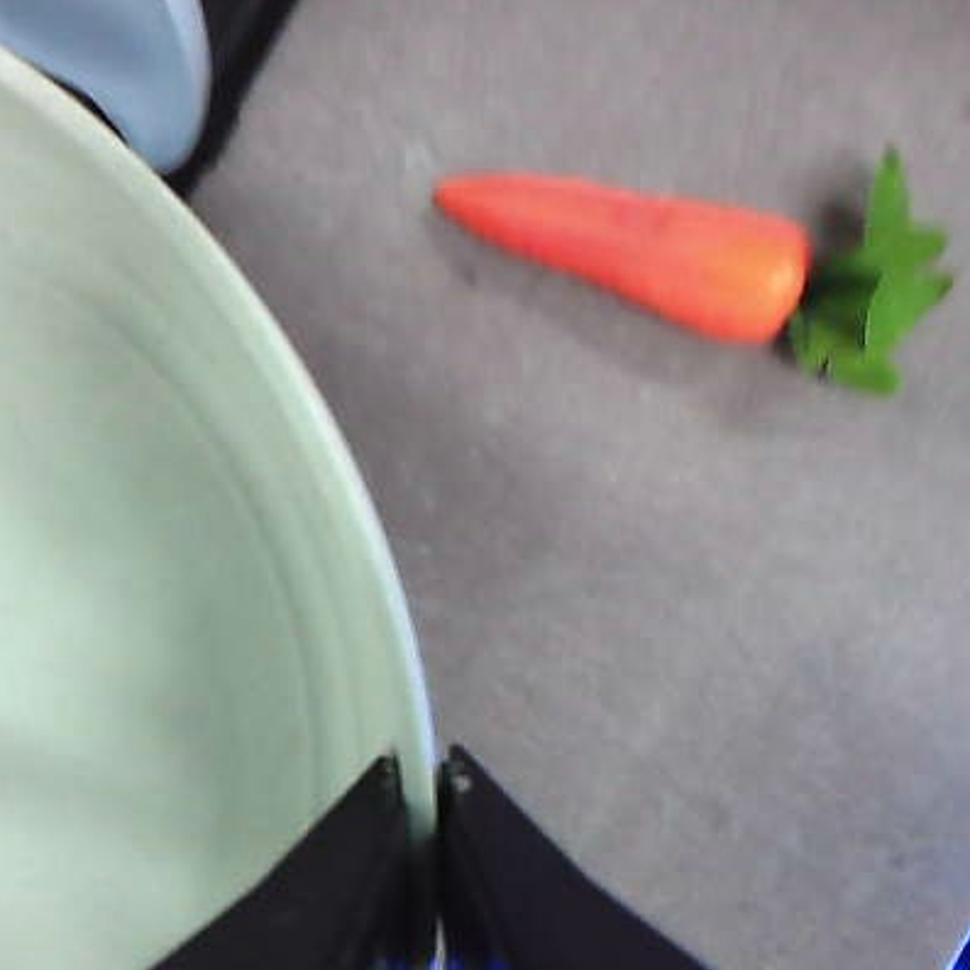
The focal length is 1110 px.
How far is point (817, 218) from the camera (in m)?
0.387
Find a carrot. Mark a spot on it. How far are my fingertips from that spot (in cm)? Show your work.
Where the fingertips would meet: pixel (423, 784), depth ≈ 13.3 cm
Carrot: pixel (717, 267), depth ≈ 36.4 cm
Forward = object depth − fingertip depth = 36.4 − 13.3 = 23.1 cm
Right of the fingertips ≈ 9.6 cm
Down from the fingertips ≈ -12.3 cm
Straight-line distance = √(forward² + right² + down²) = √(23.1² + 9.6² + (-12.3)²) = 27.9 cm
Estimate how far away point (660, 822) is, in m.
0.368
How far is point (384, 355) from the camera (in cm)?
41.7
